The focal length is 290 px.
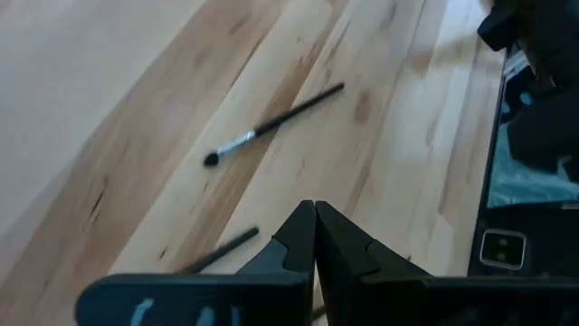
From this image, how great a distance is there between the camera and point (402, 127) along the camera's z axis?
1.005 feet

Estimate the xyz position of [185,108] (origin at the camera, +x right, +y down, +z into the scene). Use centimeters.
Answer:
(-6.3, -3.4, 17.4)

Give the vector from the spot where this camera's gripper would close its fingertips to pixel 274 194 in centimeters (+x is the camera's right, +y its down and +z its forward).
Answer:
(-2.2, 0.1, 9.6)

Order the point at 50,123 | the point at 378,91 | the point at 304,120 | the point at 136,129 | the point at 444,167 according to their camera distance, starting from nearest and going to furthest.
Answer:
the point at 50,123 → the point at 136,129 → the point at 304,120 → the point at 378,91 → the point at 444,167

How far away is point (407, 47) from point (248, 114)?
0.227 metres

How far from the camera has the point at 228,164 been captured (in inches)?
7.35

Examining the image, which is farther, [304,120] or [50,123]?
[304,120]

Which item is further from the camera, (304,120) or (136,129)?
(304,120)

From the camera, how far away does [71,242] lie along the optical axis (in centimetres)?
13.5

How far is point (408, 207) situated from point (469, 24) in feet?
1.052

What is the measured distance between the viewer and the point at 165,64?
6.63 inches

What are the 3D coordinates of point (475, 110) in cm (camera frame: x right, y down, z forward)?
(26.6, -7.8, 42.0)

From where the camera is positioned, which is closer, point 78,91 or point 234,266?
point 78,91

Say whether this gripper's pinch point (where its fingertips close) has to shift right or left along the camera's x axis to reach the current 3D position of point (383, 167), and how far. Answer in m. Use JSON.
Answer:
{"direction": "right", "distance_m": 0.078}

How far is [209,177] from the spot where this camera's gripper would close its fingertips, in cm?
9.2

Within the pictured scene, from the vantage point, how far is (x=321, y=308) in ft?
0.723

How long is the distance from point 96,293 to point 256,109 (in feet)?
0.580

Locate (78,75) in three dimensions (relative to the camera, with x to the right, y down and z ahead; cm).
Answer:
(-10.5, -4.4, 14.3)

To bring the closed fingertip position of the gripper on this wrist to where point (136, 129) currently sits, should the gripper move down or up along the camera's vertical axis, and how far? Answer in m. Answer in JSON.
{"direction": "up", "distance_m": 0.038}

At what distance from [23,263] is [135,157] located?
6.4 cm

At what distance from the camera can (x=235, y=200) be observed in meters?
0.187

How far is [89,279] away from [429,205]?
311 millimetres

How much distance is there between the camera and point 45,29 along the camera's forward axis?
0.449ft

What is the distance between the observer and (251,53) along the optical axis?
0.204 m

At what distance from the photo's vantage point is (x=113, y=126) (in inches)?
5.91

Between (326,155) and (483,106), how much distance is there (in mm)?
340

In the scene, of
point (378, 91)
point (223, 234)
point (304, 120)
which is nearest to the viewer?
point (223, 234)
